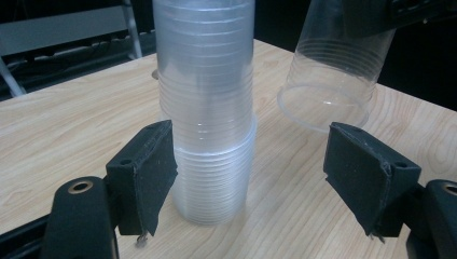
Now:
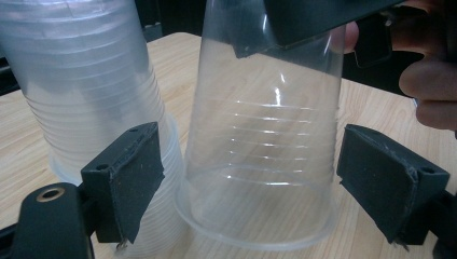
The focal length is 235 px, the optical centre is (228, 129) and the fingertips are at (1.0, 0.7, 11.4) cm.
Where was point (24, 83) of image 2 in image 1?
[164, 63]
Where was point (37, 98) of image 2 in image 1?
[169, 76]
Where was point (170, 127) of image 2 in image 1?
[252, 120]
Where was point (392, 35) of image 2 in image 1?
out of view
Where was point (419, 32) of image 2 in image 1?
out of view
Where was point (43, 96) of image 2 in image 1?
[175, 75]
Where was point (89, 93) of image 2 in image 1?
[205, 78]
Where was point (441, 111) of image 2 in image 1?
out of view
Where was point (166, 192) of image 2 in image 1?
[232, 175]
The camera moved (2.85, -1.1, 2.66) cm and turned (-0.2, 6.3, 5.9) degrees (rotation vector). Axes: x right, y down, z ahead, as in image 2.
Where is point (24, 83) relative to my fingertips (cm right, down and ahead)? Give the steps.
In image 1: (164, 63)
Lens distortion: small
Corrected for the turn = (164, 63) rotated by (0.2, -6.3, -5.9) degrees = (128, 68)
Parallax in x = 128 - 24 = 104 px
Pixels from centre = 128 - 228 = -100 px
Depth = (focal length × move right - pixels from centre × move ahead) / parallax = (235 × 2.85 - (-100) × 2.66) / 104 = (669.75 - (-266)) / 104 = 935.75 / 104 = 9.0 cm
Right of the camera = (x - centre x) × depth / focal length = (24 - 228) × 9.0 / 235 = -7.8 cm
Down from the camera = (y - centre y) × depth / focal length = (83 - 129) × 9.0 / 235 = -1.8 cm
Offset = (right, down, depth) - fingertips = (-7.8, -1.8, 9.0) - (1.0, 0.7, 11.4) = (-8.8, -2.5, -2.4) cm
Between the fingers? no
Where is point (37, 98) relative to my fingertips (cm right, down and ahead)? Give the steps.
In image 1: (169, 76)
Lens distortion: small
Corrected for the turn = (169, 76) rotated by (0.2, -6.3, -5.9) degrees = (135, 81)
Parallax in x = 135 - 37 = 98 px
Pixels from centre = 135 - 228 = -93 px
Depth = (focal length × move right - pixels from centre × move ahead) / parallax = (235 × 2.85 - (-93) × 2.66) / 98 = (669.75 - (-247.38)) / 98 = 917.13 / 98 = 9.4 cm
Right of the camera = (x - centre x) × depth / focal length = (37 - 228) × 9.4 / 235 = -7.6 cm
Down from the camera = (y - centre y) × depth / focal length = (98 - 129) × 9.4 / 235 = -1.2 cm
Offset = (right, down, depth) - fingertips = (-7.6, -1.2, 9.4) - (1.0, 0.7, 11.4) = (-8.6, -1.9, -2.0) cm
Between the fingers? no
